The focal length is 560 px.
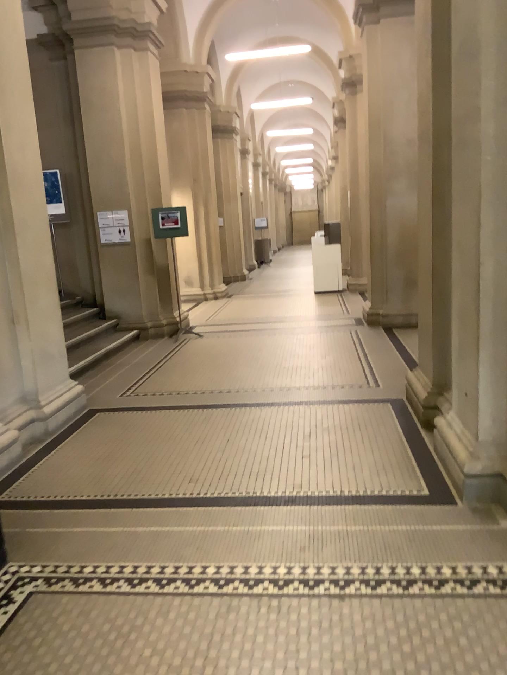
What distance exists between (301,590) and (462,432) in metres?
1.30

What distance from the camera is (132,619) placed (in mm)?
2162

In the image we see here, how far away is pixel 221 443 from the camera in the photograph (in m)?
3.91

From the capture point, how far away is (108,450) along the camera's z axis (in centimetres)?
386

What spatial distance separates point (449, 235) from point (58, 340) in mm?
3091

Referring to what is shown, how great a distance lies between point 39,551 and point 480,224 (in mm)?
2595

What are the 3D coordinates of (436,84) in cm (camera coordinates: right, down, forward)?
(116, -161, 358)

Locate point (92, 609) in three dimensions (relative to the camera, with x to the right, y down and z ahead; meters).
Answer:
(-0.65, 1.09, 2.23)

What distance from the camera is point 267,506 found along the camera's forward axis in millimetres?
2982

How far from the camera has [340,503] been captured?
9.69ft

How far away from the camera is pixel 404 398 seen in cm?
453

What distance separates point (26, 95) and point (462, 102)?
3.08 meters

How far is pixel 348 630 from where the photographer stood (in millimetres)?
2033

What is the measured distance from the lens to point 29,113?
4.10 meters

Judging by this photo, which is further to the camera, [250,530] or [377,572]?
[250,530]

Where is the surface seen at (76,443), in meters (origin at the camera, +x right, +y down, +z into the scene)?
(-1.29, 0.78, 4.05)

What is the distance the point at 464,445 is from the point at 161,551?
5.39 feet

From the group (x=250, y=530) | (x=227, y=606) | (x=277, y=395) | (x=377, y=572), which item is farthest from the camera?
(x=277, y=395)

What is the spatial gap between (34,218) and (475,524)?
3.54 meters

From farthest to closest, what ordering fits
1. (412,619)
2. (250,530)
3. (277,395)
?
(277,395) > (250,530) > (412,619)

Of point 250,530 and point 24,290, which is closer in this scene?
point 250,530

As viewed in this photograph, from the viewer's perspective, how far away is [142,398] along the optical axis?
496 centimetres
